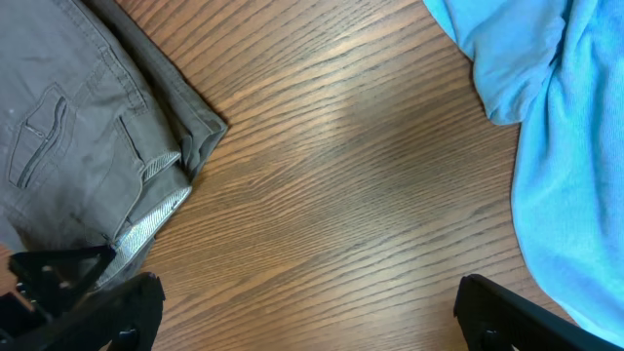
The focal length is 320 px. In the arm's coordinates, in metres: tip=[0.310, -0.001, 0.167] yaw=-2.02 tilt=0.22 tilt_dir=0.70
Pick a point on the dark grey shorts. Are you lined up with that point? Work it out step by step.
Dark grey shorts: at (111, 131)
Where the gripper would land: (353, 146)
Error right in the image ≈ -0.234 m
Error up in the image ≈ 0.002 m
Image right, in the arm's axes = (cos(yaw), sin(yaw)) = (cos(-2.02), sin(-2.02)) = (-0.434, -0.901)
Image up, in the arm's axes = (-sin(yaw), cos(yaw)) = (0.901, -0.434)
Move = error right * image right + error up * image up = -0.234 * (-0.434, -0.901) + 0.002 * (0.901, -0.434) = (0.103, 0.210) m
Target = tip + move = (0.310, -0.001) + (0.103, 0.210) = (0.413, 0.209) m
Length of the move = sqrt(0.103^2 + 0.210^2) = 0.234 m
Lined up (within 0.02 m)? 0.234 >= 0.02, so no
